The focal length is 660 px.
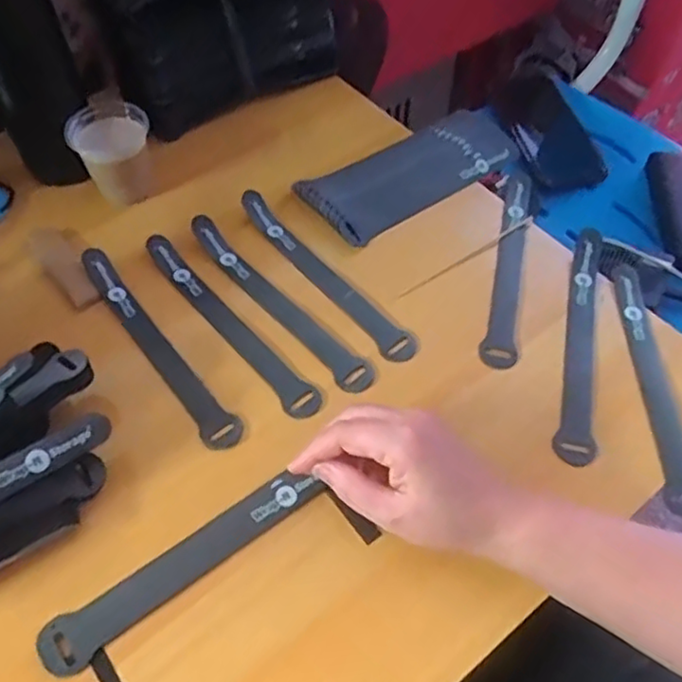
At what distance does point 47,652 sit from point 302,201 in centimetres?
38.6

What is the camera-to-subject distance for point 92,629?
372mm

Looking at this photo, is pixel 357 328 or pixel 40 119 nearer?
pixel 357 328

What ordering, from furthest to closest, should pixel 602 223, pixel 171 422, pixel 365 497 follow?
1. pixel 602 223
2. pixel 171 422
3. pixel 365 497

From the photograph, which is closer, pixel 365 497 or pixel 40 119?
pixel 365 497

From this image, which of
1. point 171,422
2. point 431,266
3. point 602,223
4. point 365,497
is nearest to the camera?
point 365,497

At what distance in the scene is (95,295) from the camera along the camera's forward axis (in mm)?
519

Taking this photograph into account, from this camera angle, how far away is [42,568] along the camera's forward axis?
0.391 meters

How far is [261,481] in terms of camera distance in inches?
16.53

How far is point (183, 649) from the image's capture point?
370mm

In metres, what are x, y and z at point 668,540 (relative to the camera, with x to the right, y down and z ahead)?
(0.184, 0.112, 0.373)

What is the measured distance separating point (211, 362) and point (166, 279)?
0.092m

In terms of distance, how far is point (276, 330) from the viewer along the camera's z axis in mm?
498

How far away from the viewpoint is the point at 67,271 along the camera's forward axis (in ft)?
1.751

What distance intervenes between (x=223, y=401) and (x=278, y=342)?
6.2 centimetres

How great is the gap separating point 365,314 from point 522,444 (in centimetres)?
15.0

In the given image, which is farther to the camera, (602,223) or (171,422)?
(602,223)

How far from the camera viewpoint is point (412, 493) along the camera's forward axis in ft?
1.200

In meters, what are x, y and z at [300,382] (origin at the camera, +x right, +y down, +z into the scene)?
(-0.028, 0.029, 0.466)

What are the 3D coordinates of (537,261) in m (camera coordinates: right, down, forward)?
(0.164, -0.066, 0.553)

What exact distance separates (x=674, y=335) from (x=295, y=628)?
355 mm

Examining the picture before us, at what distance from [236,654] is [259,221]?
342 mm

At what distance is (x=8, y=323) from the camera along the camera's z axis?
0.511 meters
